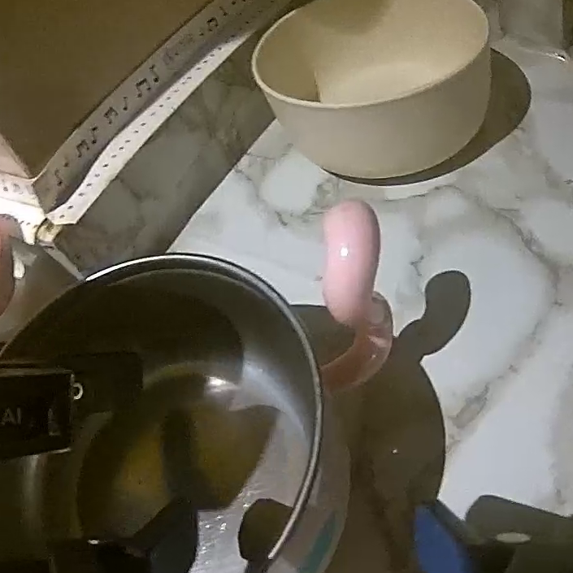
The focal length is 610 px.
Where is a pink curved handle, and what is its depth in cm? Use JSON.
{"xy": [350, 227], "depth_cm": 17.3}
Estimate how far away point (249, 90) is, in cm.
30.3
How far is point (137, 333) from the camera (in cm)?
19.3
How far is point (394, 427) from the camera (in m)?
0.224
